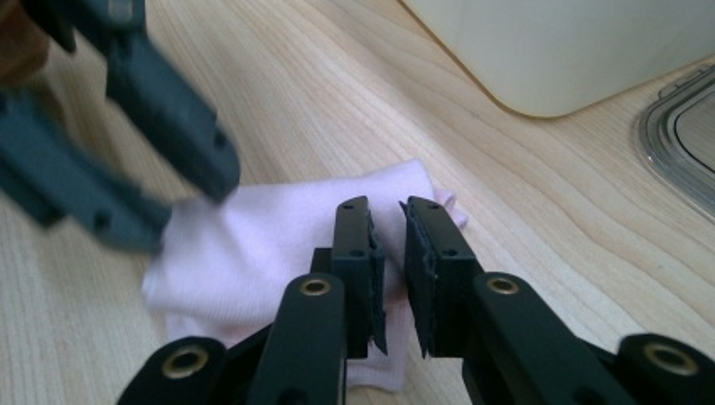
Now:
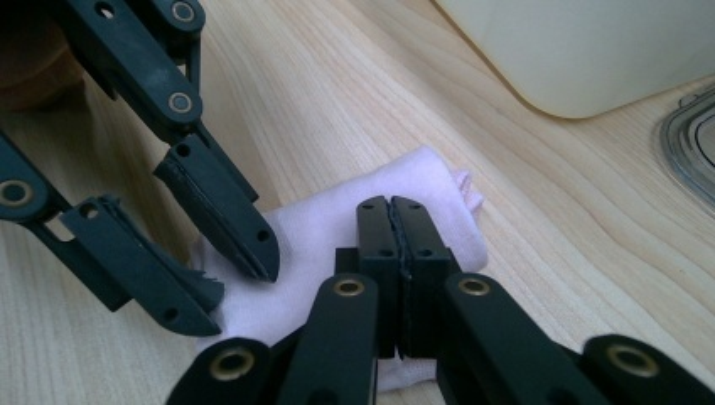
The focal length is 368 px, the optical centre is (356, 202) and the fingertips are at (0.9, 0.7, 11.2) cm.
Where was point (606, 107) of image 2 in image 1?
[583, 103]
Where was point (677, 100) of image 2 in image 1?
[657, 91]
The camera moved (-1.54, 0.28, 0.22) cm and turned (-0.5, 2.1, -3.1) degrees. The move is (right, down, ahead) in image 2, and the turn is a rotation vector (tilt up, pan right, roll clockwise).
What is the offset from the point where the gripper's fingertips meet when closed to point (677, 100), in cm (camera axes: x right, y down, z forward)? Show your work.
In image 1: (657, 91)
Lens distortion: small
Without the rotation = (657, 91) rotated by (0.5, -2.1, 3.1) degrees = (641, 106)
Disparity in x = 641 - 677 = -36 px
Pixels from centre = 641 - 356 = 285 px
Depth = (focal length × move right - pixels from centre × move ahead) / disparity = (368 × (-1.54) - 285 × 0.22) / (-36) = (-566.72 - 62.7) / (-36) = -629.42 / (-36) = 17.5 cm
Right of the camera = (x - centre x) × depth / focal length = (677 - 356) × 17.5 / 368 = 15.3 cm
Down from the camera = (y - centre y) × depth / focal length = (100 - 202) × 17.5 / 368 = -4.9 cm
From the fingertips = (right, down, depth) - fingertips = (15.3, -4.9, 17.5) - (0.9, 0.7, 11.2) = (14.4, -5.6, 6.3) cm
If I closed now, would that point be between the fingertips? no
